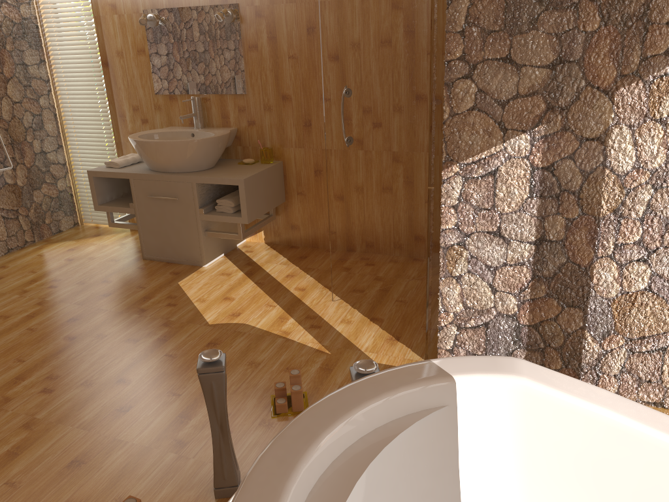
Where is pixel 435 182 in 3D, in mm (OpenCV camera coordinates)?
(364, -246, 2087)

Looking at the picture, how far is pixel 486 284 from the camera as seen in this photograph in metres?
2.15

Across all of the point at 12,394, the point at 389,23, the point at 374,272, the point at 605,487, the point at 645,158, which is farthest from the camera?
the point at 374,272

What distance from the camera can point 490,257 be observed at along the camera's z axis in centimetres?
211

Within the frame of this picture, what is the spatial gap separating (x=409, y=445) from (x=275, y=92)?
9.30 feet

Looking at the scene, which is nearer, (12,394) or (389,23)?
(12,394)

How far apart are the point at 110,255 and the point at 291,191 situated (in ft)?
4.20

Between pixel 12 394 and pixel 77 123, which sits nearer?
pixel 12 394

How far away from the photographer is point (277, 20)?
339 cm

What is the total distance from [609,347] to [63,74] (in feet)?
12.8

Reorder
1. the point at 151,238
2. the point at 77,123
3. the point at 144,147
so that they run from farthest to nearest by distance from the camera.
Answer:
the point at 77,123, the point at 151,238, the point at 144,147

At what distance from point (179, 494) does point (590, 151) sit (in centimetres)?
169

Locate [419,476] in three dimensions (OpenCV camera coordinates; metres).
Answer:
(0.17, 0.44, 1.13)

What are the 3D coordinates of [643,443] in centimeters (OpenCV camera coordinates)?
(56, 35, 105)

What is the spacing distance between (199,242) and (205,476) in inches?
74.2

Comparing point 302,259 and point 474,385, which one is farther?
point 302,259

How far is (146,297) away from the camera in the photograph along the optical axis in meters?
3.19

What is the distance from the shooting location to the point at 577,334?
2087 millimetres

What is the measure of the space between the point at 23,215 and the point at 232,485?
3.07 metres

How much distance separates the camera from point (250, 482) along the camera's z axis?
86 centimetres

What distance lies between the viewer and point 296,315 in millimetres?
2910

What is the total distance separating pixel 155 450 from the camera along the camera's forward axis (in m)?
1.99

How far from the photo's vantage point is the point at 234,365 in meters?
2.49
